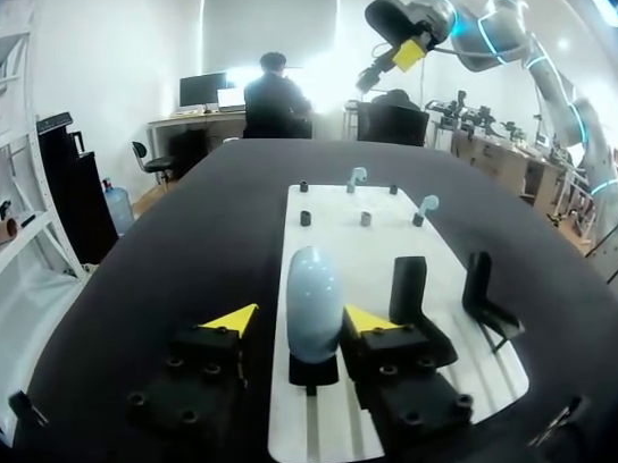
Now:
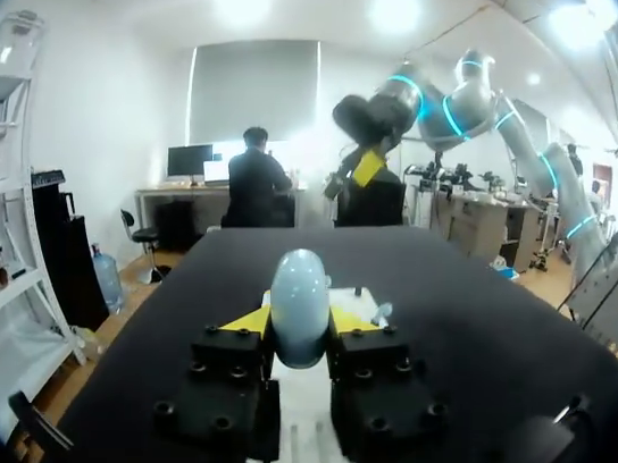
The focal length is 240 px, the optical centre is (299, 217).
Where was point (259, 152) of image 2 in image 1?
[276, 76]
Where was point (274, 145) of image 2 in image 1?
[291, 72]
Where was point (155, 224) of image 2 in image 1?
[167, 153]
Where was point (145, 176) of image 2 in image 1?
[157, 108]
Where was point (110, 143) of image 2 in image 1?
[119, 80]
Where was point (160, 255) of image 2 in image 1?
[174, 184]
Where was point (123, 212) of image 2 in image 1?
[134, 144]
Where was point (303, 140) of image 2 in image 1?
[322, 67]
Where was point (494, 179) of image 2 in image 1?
[516, 131]
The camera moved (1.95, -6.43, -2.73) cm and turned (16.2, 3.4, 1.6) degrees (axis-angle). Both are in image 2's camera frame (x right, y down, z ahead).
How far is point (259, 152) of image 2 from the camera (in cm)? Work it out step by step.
In image 1: (276, 76)
Lens distortion: too large to triangulate
Depth by eye: about 168.9 cm
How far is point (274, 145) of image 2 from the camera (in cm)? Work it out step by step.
In image 1: (291, 72)
Lens distortion: too large to triangulate
Depth by eye: about 229.3 cm
